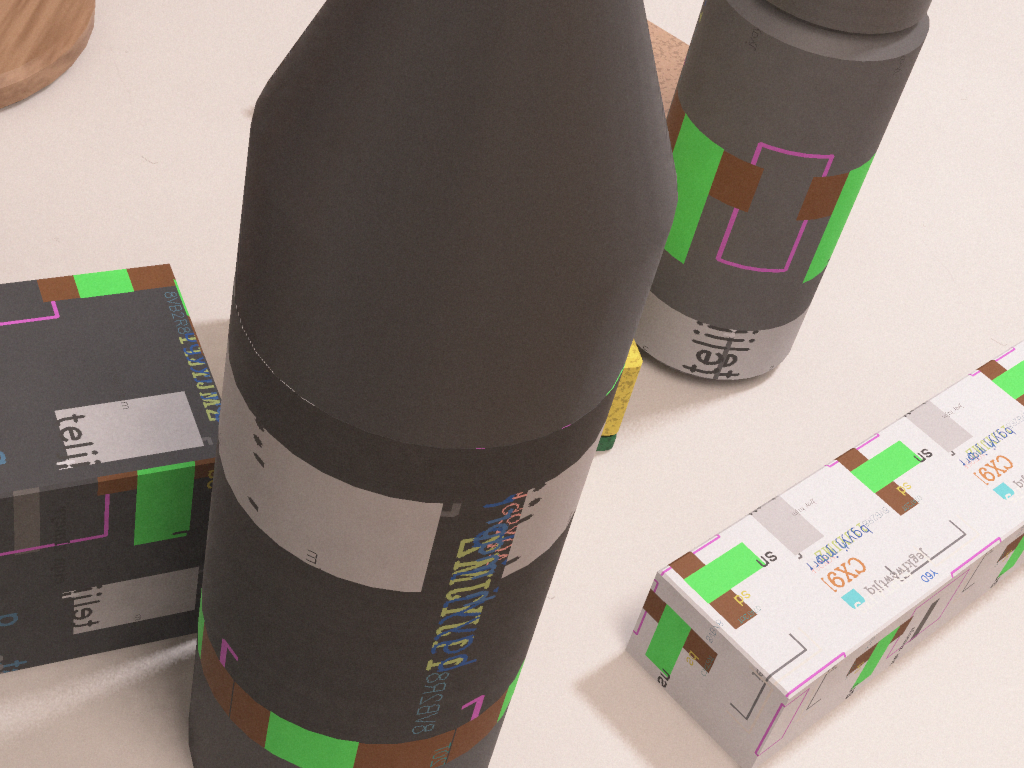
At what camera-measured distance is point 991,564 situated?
48.1 centimetres

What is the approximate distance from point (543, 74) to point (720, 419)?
0.939 ft

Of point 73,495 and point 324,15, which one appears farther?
point 73,495

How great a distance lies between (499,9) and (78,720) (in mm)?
237

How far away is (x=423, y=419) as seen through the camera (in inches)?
11.52

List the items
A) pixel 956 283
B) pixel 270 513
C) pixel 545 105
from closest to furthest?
pixel 545 105 → pixel 270 513 → pixel 956 283

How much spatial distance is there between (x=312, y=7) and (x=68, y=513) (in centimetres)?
31.4

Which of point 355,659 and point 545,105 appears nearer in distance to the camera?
point 545,105

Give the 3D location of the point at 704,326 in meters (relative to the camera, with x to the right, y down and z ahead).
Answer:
(0.059, -0.018, 0.522)

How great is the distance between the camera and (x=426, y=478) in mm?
303

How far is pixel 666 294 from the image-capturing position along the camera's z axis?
20.56 inches

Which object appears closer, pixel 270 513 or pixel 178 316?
pixel 270 513

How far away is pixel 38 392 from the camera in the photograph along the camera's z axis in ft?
1.300

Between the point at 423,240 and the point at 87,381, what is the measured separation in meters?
0.160

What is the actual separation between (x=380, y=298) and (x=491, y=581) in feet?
0.260

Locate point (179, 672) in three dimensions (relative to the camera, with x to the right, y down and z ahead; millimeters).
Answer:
(-84, 73, 431)

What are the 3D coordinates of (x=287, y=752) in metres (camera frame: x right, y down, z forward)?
(-0.049, 0.081, 0.372)

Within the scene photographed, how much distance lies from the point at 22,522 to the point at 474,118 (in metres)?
0.175

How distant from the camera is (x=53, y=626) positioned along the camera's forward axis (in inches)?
16.32

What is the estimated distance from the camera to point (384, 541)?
12.44 inches

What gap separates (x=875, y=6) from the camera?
443 mm

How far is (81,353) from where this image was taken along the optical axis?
0.407m

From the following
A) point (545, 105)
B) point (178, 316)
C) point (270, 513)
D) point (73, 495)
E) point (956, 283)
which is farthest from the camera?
point (956, 283)
